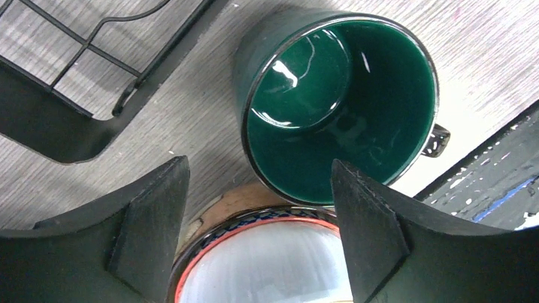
### Moving the dish rack seen at (15, 103) the least distance sideways to touch a side border, which border, left or right, would it touch?
Left

### Seen from the wrist camera, should the robot steer its gripper right or left to approach the mug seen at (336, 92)?
Right

### To back away from the dish rack seen at (15, 103), should the gripper move toward the left or right side of the image?
Right

### If the right side of the image is trimmed away right up to the gripper, is the mug removed?
Yes

